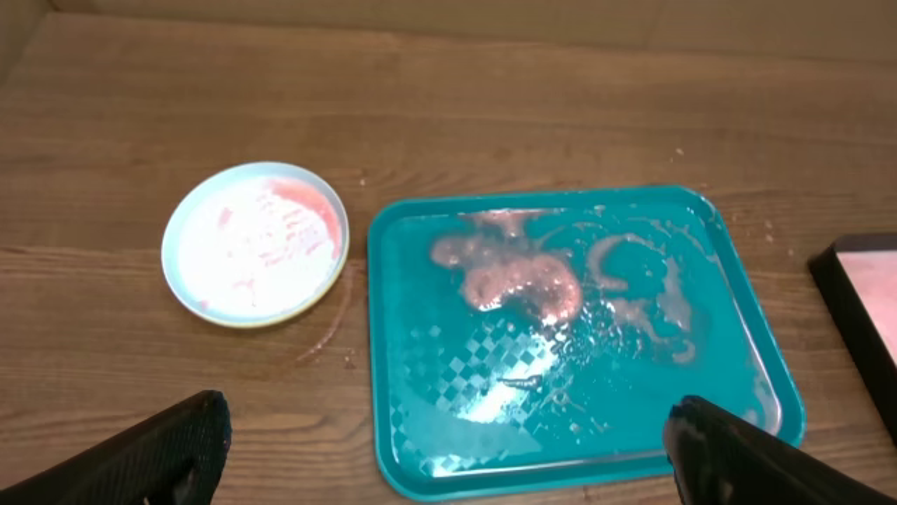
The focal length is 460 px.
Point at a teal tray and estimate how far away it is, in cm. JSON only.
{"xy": [522, 404], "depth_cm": 43.2}
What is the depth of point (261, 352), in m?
0.440
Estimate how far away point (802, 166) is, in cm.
60.1
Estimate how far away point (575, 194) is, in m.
0.536
